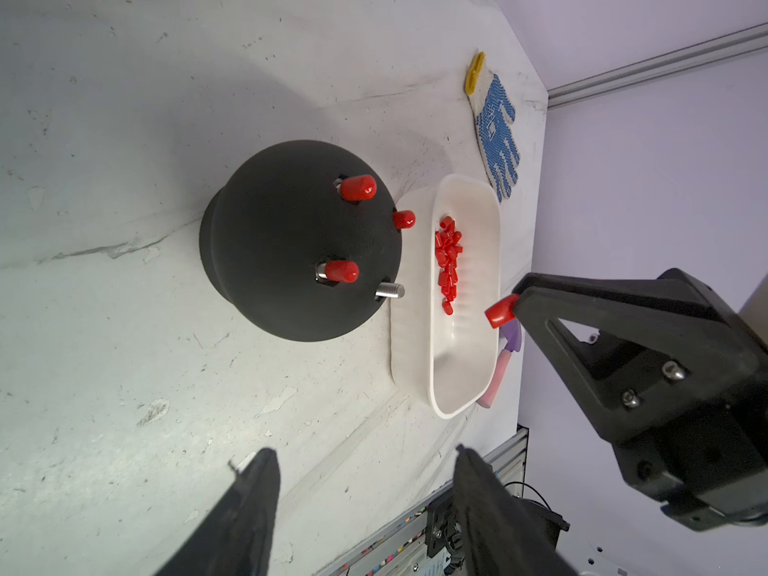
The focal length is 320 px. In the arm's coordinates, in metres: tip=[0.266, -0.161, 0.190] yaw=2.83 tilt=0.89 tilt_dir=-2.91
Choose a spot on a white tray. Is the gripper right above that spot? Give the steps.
White tray: at (445, 349)
Going straight down, the gripper lands at: (180, 355)
Error right in the picture ≈ 0.334 m
Error up in the picture ≈ -0.056 m
Picture right, in the arm's axes = (cos(yaw), sin(yaw)) = (cos(2.83), sin(2.83)) = (-0.952, 0.307)
Picture up, in the arm's axes = (-sin(yaw), cos(yaw)) = (-0.307, -0.952)
Move = error right × picture right + error up × picture up = 0.334 × (-0.952, 0.307) + (-0.056) × (-0.307, -0.952) = (-0.301, 0.156) m
Goal = tip + move = (0.266, -0.161) + (-0.301, 0.156) = (-0.035, -0.005) m
Length of the move = √((-0.301)² + 0.156²) = 0.339 m
Lined up (within 0.02 m)? 0.339 ≥ 0.02, so no
